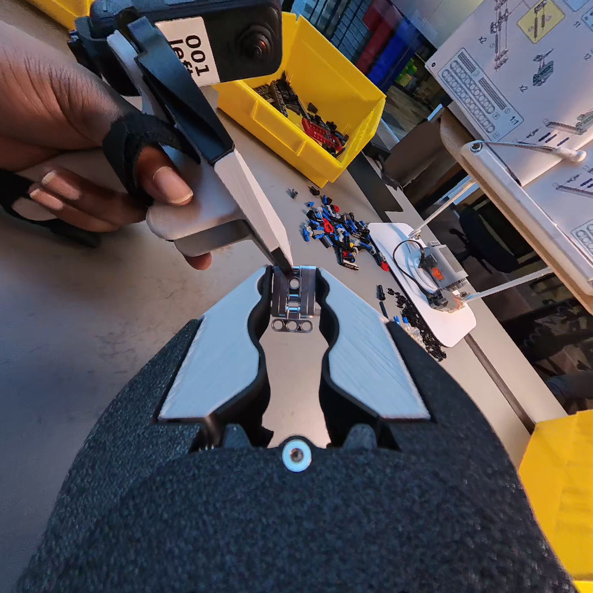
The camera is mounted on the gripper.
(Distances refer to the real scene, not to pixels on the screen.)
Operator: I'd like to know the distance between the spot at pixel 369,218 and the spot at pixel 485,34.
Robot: 23.1 centimetres
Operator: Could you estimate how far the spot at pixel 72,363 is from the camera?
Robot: 14.3 centimetres
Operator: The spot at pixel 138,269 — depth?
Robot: 18.8 centimetres
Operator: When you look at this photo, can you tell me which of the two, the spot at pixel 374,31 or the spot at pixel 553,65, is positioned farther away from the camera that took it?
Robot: the spot at pixel 374,31
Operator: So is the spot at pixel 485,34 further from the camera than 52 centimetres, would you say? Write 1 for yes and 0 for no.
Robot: 0
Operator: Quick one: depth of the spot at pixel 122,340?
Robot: 16.1 centimetres
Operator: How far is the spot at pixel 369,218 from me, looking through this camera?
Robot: 43.0 centimetres
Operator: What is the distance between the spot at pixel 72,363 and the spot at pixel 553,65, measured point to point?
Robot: 46.9 centimetres
